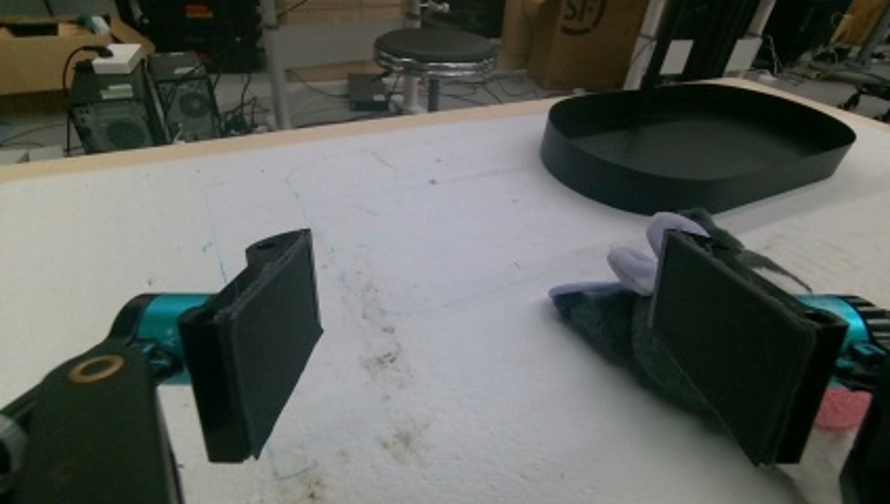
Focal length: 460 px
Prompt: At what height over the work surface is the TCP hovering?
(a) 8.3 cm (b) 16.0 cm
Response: (a) 8.3 cm

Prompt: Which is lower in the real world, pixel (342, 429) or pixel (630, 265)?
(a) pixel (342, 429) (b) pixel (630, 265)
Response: (a) pixel (342, 429)

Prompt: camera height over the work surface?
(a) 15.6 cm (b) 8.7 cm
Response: (a) 15.6 cm

